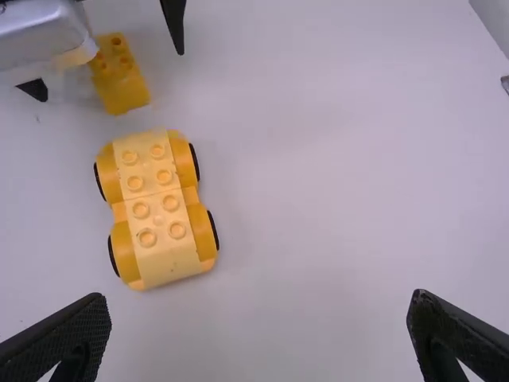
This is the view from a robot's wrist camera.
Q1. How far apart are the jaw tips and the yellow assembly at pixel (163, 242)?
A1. 88 millimetres

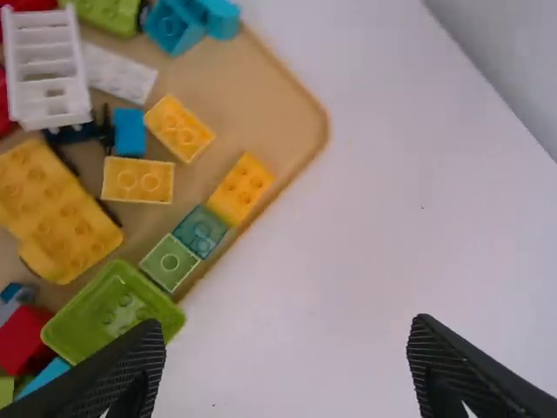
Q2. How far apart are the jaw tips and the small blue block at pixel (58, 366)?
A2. 202 millimetres

